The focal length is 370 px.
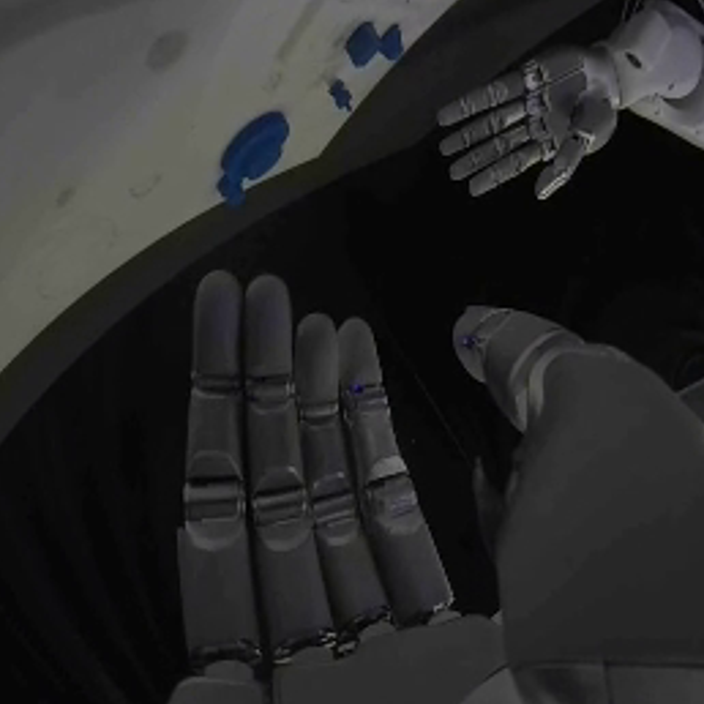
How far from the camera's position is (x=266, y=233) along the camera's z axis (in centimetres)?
53.2

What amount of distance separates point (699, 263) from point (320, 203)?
117.3 centimetres

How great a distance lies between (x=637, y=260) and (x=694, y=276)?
28.8cm

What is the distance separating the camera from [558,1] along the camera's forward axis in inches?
15.47

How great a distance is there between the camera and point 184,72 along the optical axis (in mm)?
159

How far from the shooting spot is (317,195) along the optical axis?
0.60 metres

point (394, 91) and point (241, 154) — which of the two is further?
point (394, 91)

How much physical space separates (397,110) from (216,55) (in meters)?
0.41

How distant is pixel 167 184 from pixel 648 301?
1.17 metres

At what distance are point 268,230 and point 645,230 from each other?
0.98 meters

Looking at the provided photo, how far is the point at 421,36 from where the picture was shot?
32.6cm

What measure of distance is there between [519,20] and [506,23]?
3.3 cm

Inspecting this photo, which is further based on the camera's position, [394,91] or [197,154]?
[394,91]

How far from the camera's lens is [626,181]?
0.78m

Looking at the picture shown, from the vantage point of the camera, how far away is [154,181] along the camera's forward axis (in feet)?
0.77

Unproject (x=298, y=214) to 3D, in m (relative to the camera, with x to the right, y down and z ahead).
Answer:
(-0.088, -0.172, 0.574)

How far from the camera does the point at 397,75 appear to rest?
1.281 ft

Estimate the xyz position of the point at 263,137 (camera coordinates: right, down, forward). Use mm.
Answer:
(-77, -137, 284)

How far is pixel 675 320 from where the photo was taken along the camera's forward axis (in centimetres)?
88.3

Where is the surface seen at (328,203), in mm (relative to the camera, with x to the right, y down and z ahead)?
(-45, -199, 613)

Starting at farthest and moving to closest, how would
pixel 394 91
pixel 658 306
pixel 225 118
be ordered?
pixel 658 306 > pixel 394 91 > pixel 225 118

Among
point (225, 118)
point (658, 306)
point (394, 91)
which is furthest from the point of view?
point (658, 306)
